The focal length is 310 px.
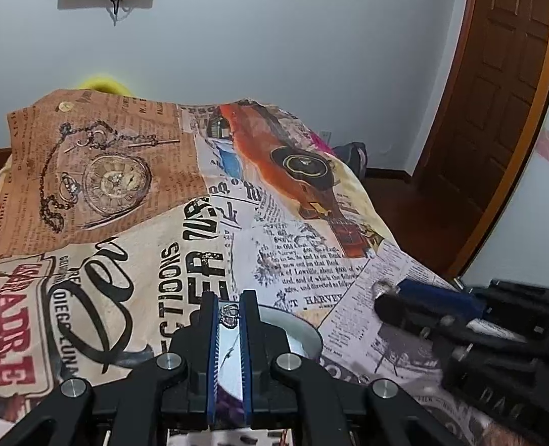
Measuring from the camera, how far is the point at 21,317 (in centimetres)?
19.6

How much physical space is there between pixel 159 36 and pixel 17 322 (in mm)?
1301

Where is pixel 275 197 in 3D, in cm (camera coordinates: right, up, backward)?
(0.2, 4.2, -52.5)

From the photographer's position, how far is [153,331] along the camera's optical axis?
0.237 metres

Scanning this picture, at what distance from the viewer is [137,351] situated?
8.67 inches

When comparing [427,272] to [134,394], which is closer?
[134,394]

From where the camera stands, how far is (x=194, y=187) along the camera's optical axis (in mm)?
490

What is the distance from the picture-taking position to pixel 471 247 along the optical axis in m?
1.138

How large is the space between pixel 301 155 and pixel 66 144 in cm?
51.9

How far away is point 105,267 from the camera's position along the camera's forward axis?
0.287m

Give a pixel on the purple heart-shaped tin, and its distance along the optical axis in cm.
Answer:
(304,333), 24.2 cm

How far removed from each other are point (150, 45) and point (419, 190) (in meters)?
1.972

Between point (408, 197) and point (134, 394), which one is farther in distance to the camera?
point (408, 197)

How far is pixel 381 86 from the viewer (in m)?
1.711

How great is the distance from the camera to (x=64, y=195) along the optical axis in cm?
43.4

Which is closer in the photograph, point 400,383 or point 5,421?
point 5,421

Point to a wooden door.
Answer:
(498, 74)

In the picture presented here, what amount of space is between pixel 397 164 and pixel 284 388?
238.2 cm

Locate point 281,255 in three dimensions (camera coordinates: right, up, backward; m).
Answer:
(0.009, -0.037, -0.358)
